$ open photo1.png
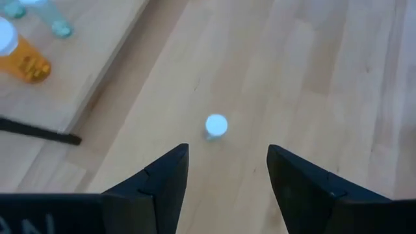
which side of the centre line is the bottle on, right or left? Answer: left
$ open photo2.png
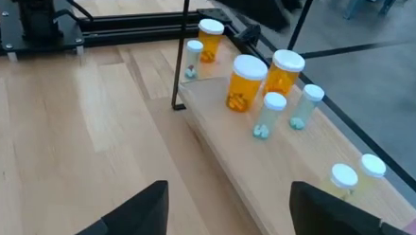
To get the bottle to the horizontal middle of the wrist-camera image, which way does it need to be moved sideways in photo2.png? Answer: left
